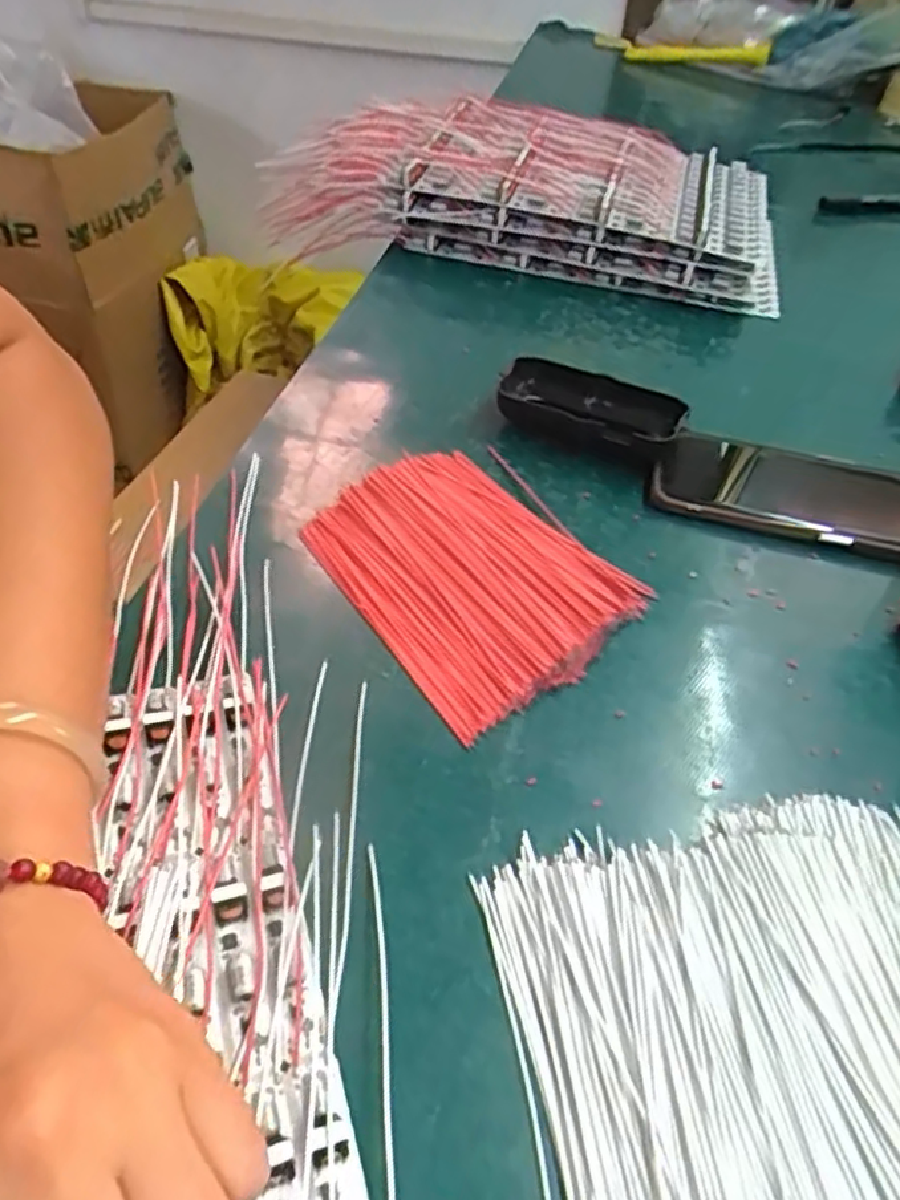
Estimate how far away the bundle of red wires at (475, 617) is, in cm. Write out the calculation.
Endpoints: (396, 461), (570, 683)
Actual size ≈ 13.7 cm
Size in the image = sqrt((570 - 396)^2 + (683 - 461)^2) = 282 px
Focal length ≈ 820 px
Distance from the camera = focal length * actual size / size in the image = 820 * 13.7 / 282 = 39.8 cm
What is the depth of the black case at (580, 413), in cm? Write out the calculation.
Endpoints: (499, 384), (675, 437)
Actual size ≈ 11.1 cm
Size in the image = sqrt((675 - 499)^2 + (437 - 384)^2) = 184 px
Distance from the camera = focal length * actual size / size in the image = 820 * 11.1 / 184 = 49.5 cm
